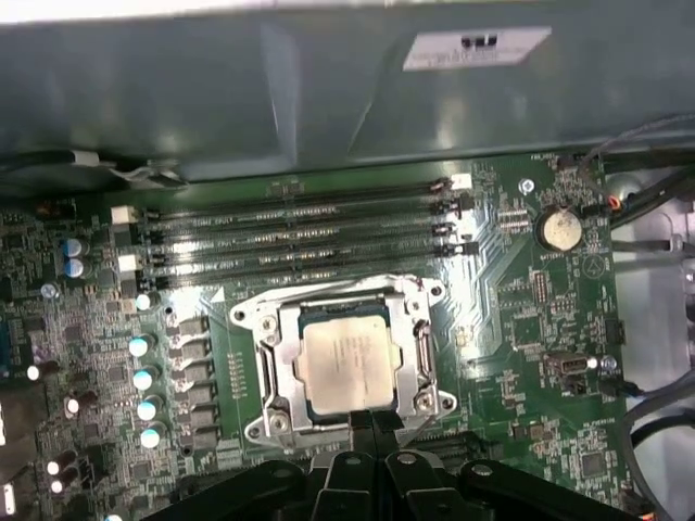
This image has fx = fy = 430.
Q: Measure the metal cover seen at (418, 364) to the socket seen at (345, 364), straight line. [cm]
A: 3.5 centimetres
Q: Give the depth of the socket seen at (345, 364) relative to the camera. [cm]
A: 19.8 centimetres
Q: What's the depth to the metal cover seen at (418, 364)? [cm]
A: 20.4 centimetres
